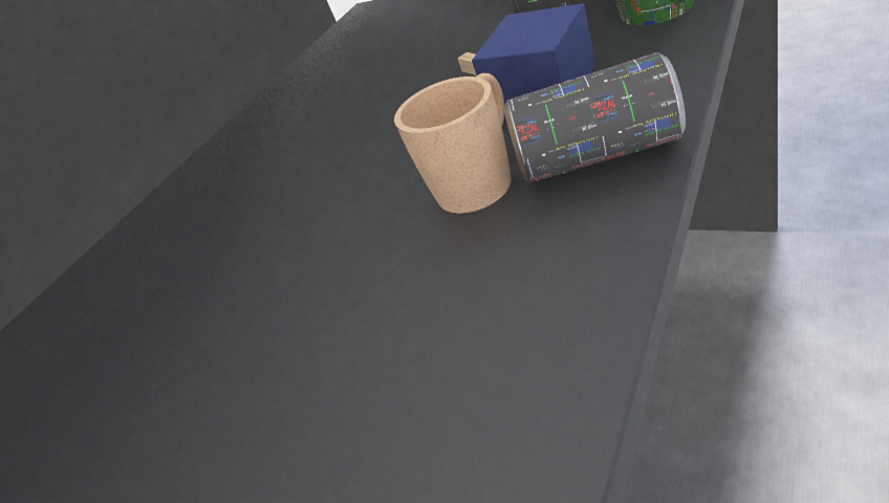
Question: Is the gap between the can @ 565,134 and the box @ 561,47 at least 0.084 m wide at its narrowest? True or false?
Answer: false

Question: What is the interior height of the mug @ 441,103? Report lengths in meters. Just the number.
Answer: 0.077

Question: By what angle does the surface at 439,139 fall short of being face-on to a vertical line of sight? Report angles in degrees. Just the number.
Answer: 89

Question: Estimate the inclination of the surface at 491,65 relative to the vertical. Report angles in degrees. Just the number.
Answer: 0

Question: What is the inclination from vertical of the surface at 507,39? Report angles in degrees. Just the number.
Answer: 90

